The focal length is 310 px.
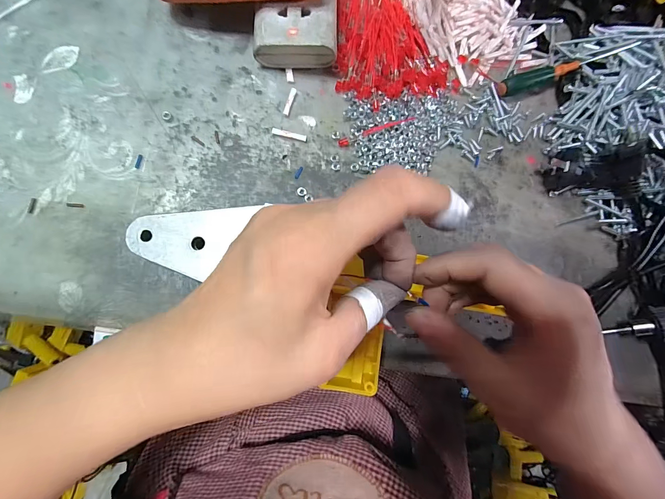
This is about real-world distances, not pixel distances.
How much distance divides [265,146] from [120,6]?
15.1 cm

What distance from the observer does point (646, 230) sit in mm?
270

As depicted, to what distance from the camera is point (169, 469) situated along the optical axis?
30.3cm

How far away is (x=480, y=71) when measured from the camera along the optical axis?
11.16 inches

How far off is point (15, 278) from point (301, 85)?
24.9cm

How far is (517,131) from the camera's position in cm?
28.4

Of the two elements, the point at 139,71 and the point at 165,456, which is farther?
the point at 165,456

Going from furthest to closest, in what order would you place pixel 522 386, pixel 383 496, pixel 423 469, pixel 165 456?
pixel 423 469 → pixel 165 456 → pixel 383 496 → pixel 522 386

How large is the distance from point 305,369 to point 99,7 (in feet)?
0.998

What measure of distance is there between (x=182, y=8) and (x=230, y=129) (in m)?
0.102

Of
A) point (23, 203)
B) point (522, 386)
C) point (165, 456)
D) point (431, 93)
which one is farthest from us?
point (165, 456)

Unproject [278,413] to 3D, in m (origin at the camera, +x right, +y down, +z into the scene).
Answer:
(-0.058, 0.176, 0.332)

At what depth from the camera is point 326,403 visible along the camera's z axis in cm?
34.0

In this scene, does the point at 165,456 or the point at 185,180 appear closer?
the point at 185,180

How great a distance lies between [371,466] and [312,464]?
0.049m

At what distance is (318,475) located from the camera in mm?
239

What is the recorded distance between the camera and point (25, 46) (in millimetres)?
222

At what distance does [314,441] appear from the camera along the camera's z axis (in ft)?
0.889

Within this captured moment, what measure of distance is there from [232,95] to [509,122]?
0.243m

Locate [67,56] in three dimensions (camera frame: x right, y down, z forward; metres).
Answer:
(-0.194, -0.140, 0.226)

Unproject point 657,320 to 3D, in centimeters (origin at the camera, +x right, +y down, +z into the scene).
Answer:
(26.4, 5.8, 25.2)

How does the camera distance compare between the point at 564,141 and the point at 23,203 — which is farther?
the point at 564,141

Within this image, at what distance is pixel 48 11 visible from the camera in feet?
0.747
